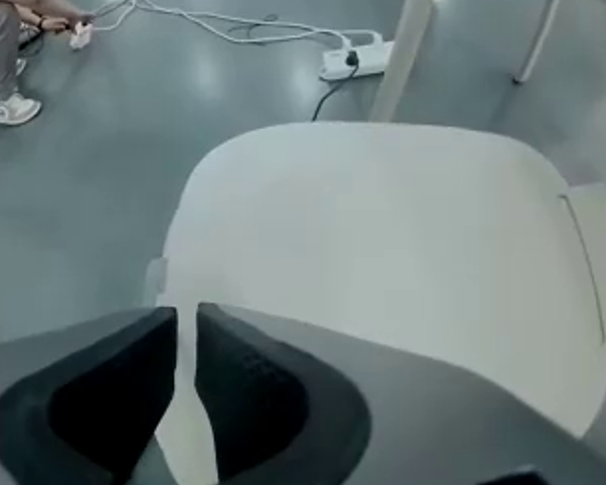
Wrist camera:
Prompt: Say which is more distant from the camera: pixel (270, 109) or pixel (56, 38).
1) pixel (270, 109)
2) pixel (56, 38)
Response: 2

Prompt: what is distance between pixel (56, 38) and pixel (8, 88)
1) 135 mm
2) 1264 mm
3) 285 mm
4) 600 mm
Response: 4

Prompt: Find the distance between pixel (202, 127) and the camera.
1) 1145 mm
2) 696 mm
Response: 2

Prompt: Work out how far pixel (8, 88) is from the camera's viewpoint.
1) 401 mm
2) 614 mm
Response: 2

Prompt: Relative to the camera, is pixel (379, 105) farther off than pixel (145, 50)?
1) Yes
2) No
Response: 2

Prompt: Say the depth of pixel (68, 303).
1) 548 mm
2) 182 mm
3) 316 mm
4) 950 mm
Response: 1

